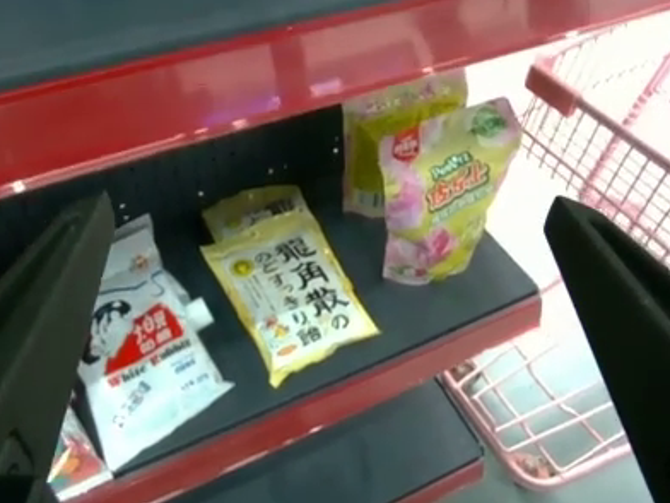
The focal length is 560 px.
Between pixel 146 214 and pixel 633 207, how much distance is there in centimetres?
54.5

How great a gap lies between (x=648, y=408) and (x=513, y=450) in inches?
37.68

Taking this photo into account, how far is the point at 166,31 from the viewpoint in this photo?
0.23m

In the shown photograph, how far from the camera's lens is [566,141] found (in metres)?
0.66

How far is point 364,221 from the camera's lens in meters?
0.73

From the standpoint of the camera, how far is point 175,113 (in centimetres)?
24.2

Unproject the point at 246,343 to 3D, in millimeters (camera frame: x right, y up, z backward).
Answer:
(-95, -99, -601)

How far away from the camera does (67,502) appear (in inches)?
19.43

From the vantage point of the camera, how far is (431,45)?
0.933 ft

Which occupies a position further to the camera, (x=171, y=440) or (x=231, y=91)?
(x=171, y=440)

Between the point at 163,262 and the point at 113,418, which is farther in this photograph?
the point at 163,262

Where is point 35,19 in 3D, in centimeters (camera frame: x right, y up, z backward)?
(-13.6, 10.5, -24.0)

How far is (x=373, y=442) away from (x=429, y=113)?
55.9 cm

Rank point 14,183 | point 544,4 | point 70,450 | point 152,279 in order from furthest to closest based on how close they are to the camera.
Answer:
point 152,279 > point 70,450 > point 544,4 > point 14,183

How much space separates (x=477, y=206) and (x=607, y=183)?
14.3 centimetres

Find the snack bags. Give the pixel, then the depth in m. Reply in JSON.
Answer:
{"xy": [289, 307], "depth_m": 0.611}

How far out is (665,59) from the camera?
0.80 metres

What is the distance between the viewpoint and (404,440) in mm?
953
